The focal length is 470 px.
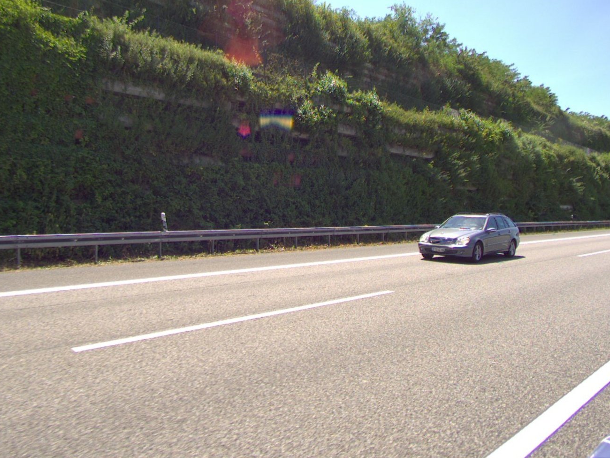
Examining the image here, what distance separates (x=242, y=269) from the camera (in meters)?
11.7

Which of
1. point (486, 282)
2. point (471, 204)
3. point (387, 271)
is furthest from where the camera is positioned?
point (471, 204)

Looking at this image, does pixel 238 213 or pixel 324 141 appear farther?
pixel 324 141

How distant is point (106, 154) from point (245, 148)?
6.60 m

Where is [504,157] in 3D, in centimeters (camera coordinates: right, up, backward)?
(1634, 574, -4092)

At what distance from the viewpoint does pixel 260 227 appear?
757 inches

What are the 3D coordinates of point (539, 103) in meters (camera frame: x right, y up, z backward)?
(31.67, 16.62, -67.84)

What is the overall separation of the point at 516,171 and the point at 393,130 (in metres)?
19.0

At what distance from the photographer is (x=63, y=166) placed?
13.9 metres

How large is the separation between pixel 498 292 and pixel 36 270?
9.58 m

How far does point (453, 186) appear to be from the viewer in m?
33.1

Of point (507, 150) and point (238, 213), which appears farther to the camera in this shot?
point (507, 150)

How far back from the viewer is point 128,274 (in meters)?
9.85

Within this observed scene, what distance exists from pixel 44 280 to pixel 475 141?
3415 centimetres

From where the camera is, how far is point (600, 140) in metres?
84.8

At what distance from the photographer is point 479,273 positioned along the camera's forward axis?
11.6 m

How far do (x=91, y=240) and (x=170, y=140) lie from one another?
256 inches

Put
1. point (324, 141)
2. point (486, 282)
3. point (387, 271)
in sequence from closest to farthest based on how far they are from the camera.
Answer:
point (486, 282)
point (387, 271)
point (324, 141)

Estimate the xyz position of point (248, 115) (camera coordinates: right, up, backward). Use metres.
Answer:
(-2.54, 4.86, -20.53)

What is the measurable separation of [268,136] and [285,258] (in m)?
9.54

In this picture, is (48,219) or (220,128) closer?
(48,219)

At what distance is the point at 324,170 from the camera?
935 inches

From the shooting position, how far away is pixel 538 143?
1840 inches
